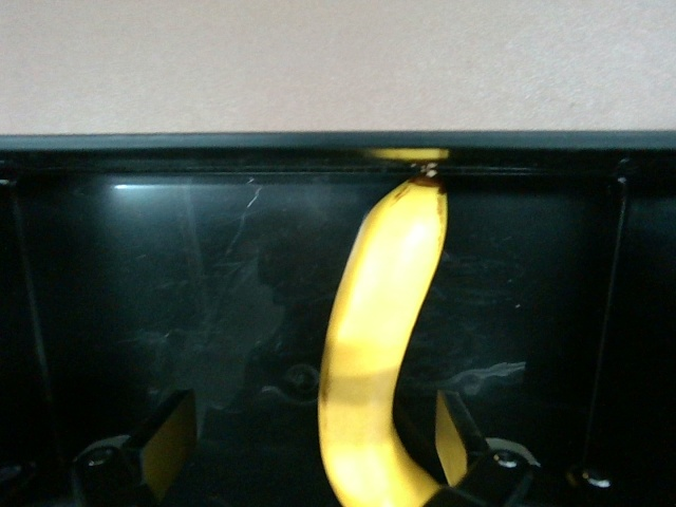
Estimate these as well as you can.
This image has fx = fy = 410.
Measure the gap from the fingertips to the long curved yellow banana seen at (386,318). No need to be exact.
Distance is 2 inches.
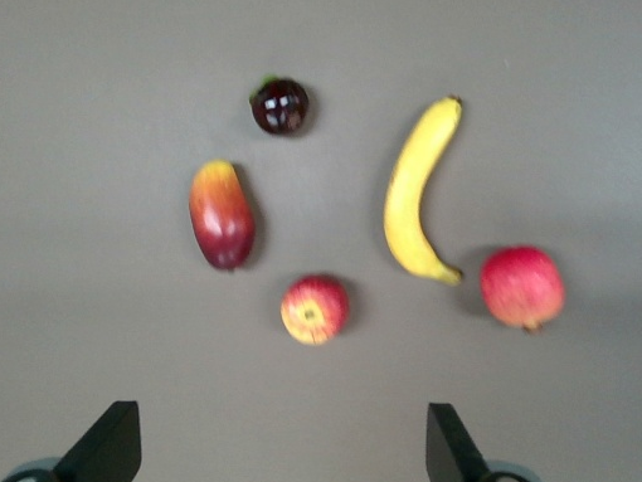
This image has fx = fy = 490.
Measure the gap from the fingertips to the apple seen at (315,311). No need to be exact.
Distance is 13 inches.
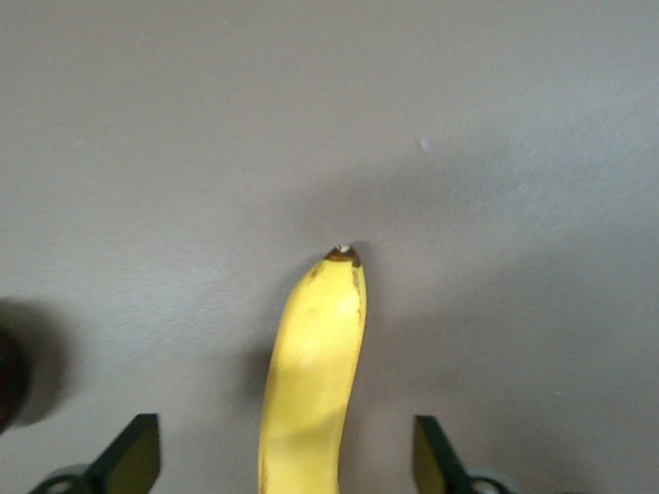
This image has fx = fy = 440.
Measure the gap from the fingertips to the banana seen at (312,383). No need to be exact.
Distance is 1 inch.
